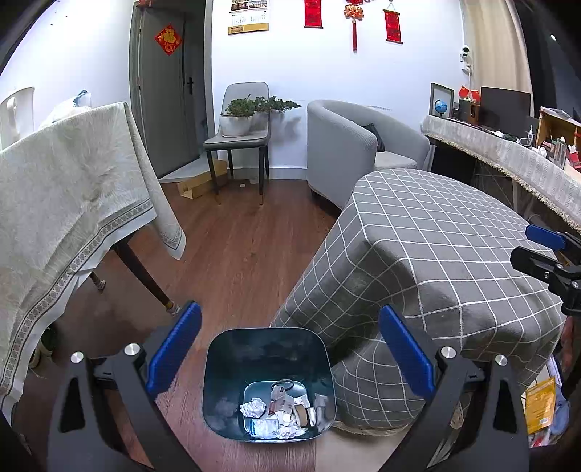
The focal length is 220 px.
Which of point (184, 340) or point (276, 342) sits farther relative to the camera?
point (276, 342)

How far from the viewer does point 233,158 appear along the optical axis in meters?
1.723

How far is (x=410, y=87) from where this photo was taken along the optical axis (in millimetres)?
1251

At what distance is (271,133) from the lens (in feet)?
5.260

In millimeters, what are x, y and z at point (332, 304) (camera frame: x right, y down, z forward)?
(68, 100, 335)

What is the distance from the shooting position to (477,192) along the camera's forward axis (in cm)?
41.0

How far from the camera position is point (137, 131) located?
36.9 cm

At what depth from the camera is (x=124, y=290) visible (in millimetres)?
807

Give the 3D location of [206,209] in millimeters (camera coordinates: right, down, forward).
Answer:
(-543, -209, 1402)

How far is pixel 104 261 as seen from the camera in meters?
0.956

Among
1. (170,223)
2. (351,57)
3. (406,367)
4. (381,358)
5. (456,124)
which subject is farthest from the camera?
(351,57)

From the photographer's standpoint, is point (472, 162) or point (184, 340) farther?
point (472, 162)

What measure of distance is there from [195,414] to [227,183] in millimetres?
1628

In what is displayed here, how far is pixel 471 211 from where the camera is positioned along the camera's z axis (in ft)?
1.052

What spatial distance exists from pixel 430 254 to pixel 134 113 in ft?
7.870

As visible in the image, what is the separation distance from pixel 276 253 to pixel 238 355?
24.38 inches

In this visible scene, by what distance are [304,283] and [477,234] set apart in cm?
30.9

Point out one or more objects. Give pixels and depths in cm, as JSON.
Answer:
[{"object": "dark bin", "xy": [218, 363], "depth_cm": 39.9}]
